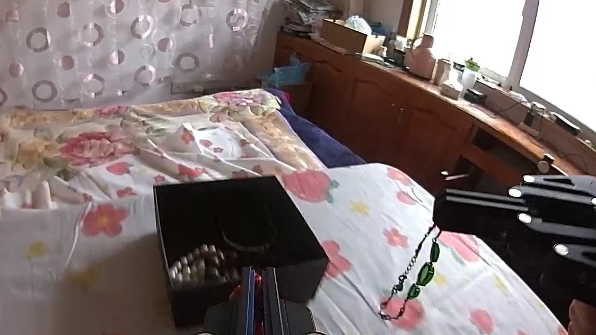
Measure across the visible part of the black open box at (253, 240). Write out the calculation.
True span ≈ 14.3 cm
Opposite edges: (161, 259), (310, 229)
Span in pixels = sqrt((310 - 161)^2 + (259 - 229)^2) = 152 px
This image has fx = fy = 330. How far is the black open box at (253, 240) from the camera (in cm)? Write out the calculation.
Distance from the camera = focal length * true span / span in pixels = 330 * 14.3 / 152 = 31.0 cm
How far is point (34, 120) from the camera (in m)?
1.027
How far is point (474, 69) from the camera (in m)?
1.304
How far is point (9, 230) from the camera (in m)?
0.292
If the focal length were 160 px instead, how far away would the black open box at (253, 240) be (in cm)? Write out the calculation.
Distance from the camera = focal length * true span / span in pixels = 160 * 14.3 / 152 = 15.1 cm
